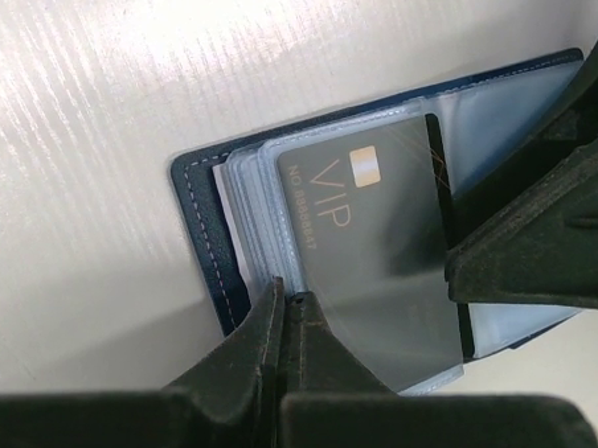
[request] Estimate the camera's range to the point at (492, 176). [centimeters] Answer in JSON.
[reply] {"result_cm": 16.3}
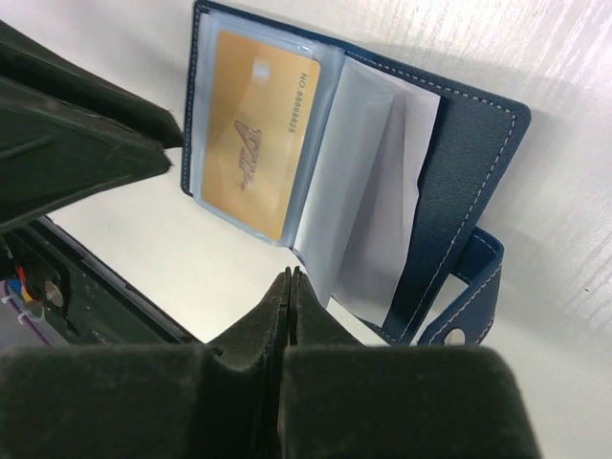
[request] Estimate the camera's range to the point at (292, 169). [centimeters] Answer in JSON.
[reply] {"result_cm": 16.8}
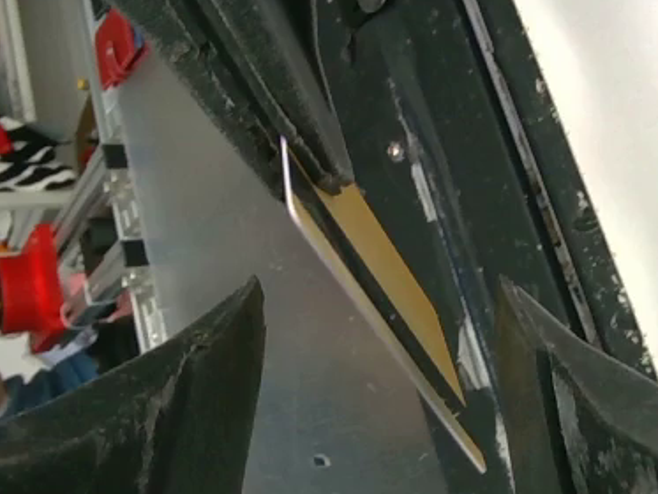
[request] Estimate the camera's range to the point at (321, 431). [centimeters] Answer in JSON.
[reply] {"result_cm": 51.6}
